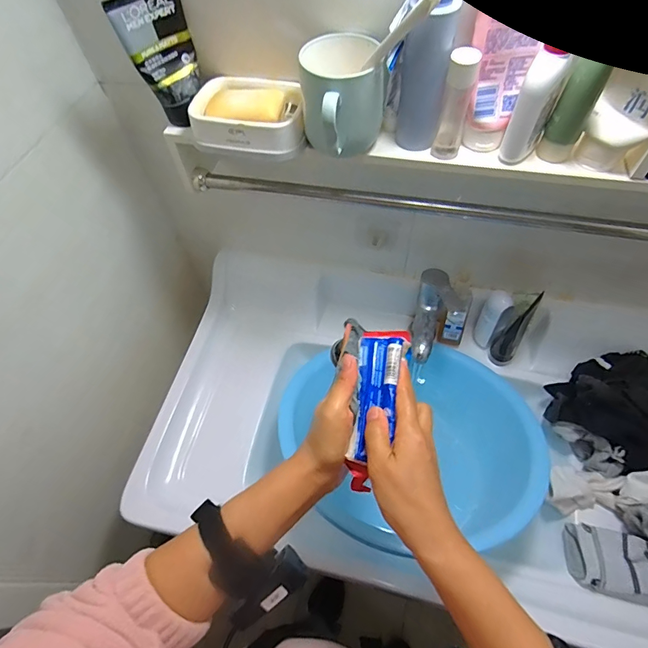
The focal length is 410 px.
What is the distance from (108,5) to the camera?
37.6 cm

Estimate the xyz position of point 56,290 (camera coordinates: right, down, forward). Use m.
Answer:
(-0.348, -0.044, 0.533)

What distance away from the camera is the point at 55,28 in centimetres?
46.4

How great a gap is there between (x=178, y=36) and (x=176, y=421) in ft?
1.731

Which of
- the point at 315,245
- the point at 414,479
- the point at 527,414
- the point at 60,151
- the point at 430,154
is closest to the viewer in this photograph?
the point at 414,479

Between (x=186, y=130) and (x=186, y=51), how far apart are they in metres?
0.079

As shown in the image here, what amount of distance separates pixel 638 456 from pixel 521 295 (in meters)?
0.280

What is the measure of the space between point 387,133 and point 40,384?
21.63 inches

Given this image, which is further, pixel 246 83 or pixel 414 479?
pixel 246 83

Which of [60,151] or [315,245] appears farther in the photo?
[315,245]

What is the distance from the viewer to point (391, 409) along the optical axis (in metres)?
0.363

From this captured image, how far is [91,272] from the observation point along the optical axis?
23.12 inches

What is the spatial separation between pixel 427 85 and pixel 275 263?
1.458 feet

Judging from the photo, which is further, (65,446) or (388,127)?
(65,446)

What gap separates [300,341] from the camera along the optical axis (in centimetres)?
76.2

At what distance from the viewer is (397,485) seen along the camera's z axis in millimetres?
315

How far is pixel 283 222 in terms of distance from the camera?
758 millimetres

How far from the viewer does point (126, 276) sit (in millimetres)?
662

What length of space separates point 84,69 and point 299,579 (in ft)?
2.056

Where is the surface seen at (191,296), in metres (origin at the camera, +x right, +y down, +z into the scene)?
(-0.265, -0.054, 0.817)

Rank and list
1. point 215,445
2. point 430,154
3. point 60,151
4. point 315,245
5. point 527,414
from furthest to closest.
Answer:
point 315,245, point 215,445, point 527,414, point 60,151, point 430,154

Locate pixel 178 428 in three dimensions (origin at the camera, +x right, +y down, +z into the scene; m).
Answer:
(-0.236, 0.170, 0.666)

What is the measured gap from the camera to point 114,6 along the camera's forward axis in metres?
0.379
